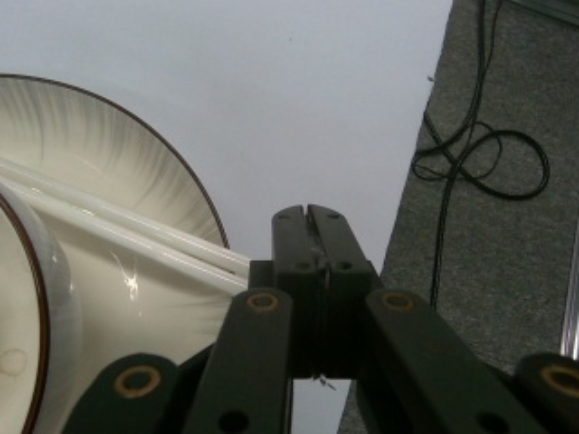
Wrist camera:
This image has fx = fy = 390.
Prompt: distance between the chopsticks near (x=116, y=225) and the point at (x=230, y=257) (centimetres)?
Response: Approx. 5.2 centimetres.

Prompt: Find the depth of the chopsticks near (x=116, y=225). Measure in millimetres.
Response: Approx. 158 millimetres.

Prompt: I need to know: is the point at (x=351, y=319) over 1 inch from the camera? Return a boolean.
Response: True

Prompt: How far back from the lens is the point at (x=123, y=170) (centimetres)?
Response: Approx. 16.2 centimetres.

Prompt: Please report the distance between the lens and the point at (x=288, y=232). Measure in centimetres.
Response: Approx. 9.6 centimetres.

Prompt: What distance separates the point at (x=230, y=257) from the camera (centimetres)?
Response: Approx. 14.5 centimetres.

